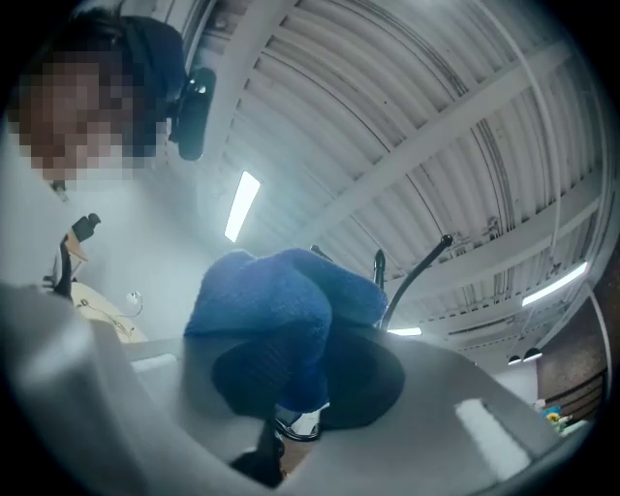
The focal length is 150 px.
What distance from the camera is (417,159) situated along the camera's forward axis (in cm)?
85.6

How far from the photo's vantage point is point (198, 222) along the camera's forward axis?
2476 mm

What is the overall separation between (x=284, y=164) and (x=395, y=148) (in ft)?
3.884

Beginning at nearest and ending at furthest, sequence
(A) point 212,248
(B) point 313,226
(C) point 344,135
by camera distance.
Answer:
1. (C) point 344,135
2. (B) point 313,226
3. (A) point 212,248

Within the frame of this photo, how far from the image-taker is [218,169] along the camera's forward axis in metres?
1.868

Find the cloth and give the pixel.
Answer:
(286, 311)

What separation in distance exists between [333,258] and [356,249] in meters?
0.447

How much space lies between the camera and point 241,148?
157.9 cm

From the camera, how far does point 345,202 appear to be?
1.351m

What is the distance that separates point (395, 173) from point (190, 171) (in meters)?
3.372

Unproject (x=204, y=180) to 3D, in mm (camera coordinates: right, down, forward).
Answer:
(-1653, -998, 1834)

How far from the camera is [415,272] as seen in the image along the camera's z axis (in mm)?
232

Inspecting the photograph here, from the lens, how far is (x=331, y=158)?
1.350 m

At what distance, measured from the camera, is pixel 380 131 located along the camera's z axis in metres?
1.017

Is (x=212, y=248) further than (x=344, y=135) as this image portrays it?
Yes

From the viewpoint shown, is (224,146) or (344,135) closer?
(344,135)

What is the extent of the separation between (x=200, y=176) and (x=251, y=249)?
169.6 centimetres

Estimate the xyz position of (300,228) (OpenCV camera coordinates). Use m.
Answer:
(-0.180, -0.265, 2.181)
